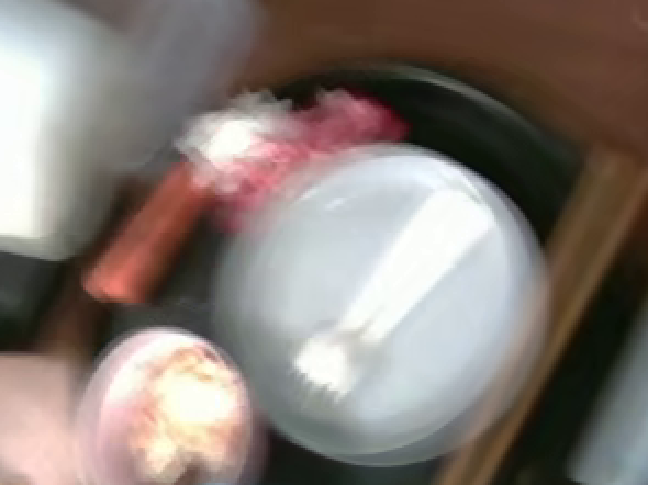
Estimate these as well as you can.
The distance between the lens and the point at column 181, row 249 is 53.7 cm.
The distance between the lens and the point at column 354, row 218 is 47.9 cm.
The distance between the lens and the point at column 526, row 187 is 43.4 cm.
